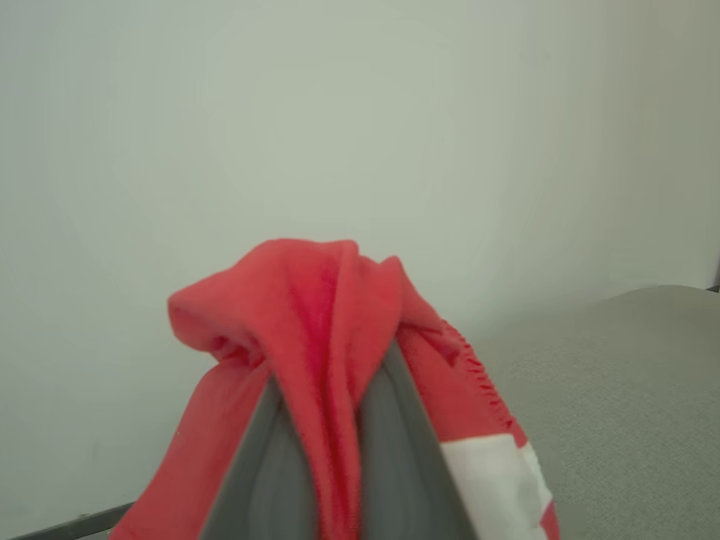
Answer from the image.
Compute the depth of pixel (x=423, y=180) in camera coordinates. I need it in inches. Its depth is about 28.9 in.
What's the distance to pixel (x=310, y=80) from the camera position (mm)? I'd estimate 614 mm.
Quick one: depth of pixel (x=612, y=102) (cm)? 80.0 cm, roughly.
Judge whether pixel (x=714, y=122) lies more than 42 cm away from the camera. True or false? True.
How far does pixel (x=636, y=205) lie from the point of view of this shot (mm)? It's 928 mm away.
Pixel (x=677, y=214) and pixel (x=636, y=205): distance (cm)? About 15.0 cm.
